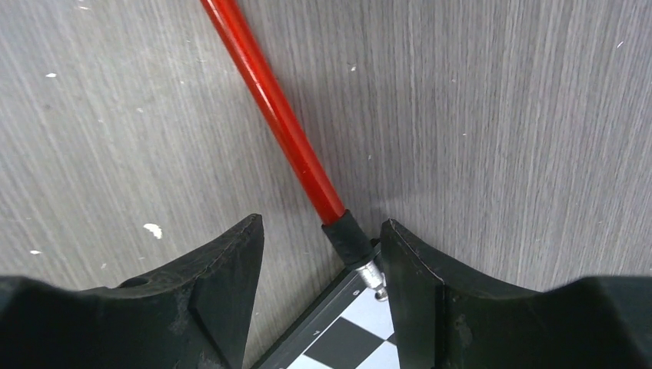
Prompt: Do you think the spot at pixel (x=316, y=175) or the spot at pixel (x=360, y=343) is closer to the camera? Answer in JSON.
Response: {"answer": "spot at pixel (x=316, y=175)"}

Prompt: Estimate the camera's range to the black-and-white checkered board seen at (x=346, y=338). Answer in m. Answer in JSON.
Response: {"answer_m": 0.194}

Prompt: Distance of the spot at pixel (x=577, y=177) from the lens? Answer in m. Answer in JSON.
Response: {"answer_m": 0.191}

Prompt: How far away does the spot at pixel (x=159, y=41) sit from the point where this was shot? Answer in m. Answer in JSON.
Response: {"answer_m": 0.141}

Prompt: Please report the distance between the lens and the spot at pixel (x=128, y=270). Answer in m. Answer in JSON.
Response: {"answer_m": 0.184}

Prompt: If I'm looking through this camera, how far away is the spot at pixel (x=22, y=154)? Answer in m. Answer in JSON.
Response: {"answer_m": 0.153}

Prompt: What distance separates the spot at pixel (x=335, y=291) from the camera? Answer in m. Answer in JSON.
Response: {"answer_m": 0.180}

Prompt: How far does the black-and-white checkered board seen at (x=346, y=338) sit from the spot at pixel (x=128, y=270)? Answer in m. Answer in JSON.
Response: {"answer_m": 0.129}

